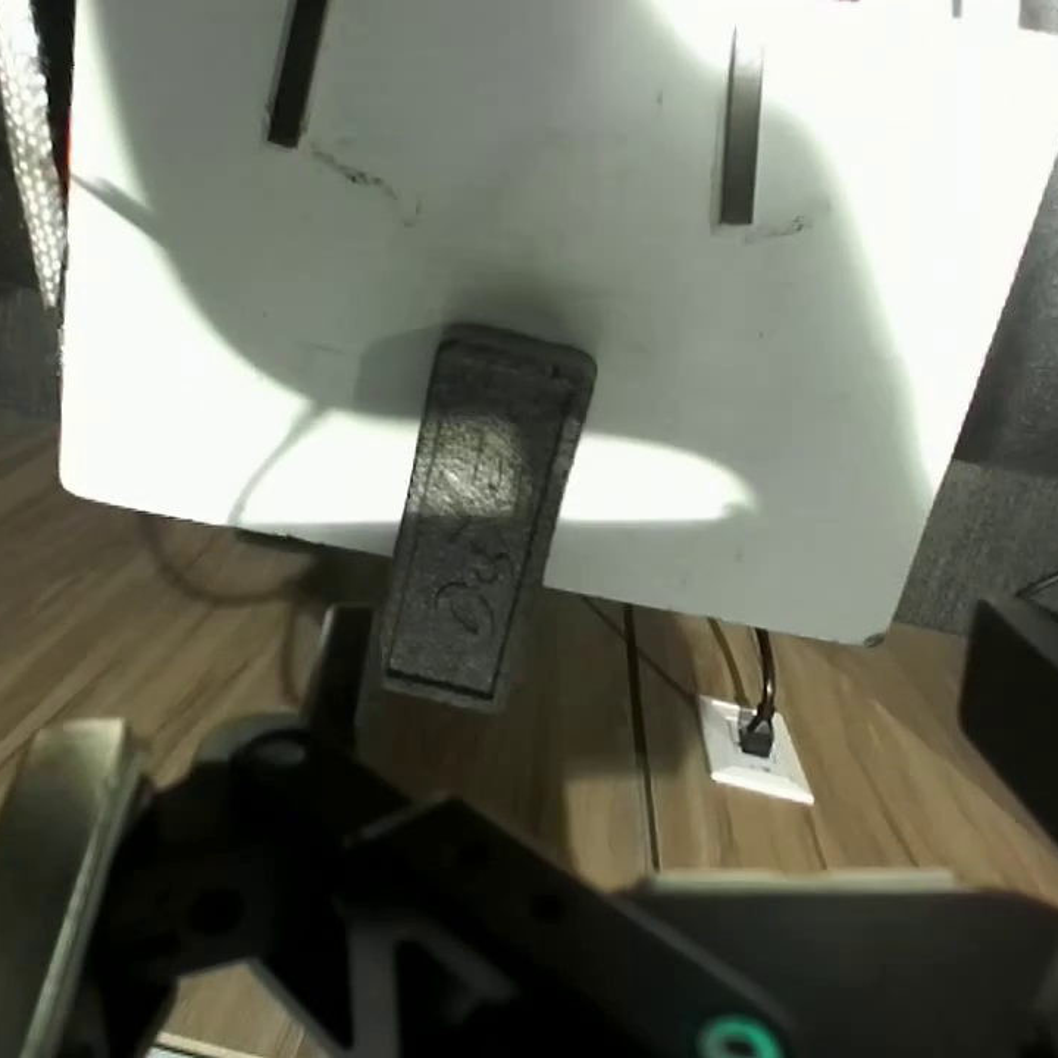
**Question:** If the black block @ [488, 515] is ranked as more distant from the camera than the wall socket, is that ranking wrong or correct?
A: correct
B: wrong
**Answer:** B

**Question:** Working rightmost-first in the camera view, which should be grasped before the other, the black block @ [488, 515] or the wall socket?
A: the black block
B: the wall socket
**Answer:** B

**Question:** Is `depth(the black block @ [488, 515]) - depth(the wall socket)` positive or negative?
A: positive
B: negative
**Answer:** B

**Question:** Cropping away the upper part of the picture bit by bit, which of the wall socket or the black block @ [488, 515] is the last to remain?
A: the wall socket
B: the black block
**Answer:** A

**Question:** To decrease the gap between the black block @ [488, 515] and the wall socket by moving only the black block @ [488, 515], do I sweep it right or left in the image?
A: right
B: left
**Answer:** A

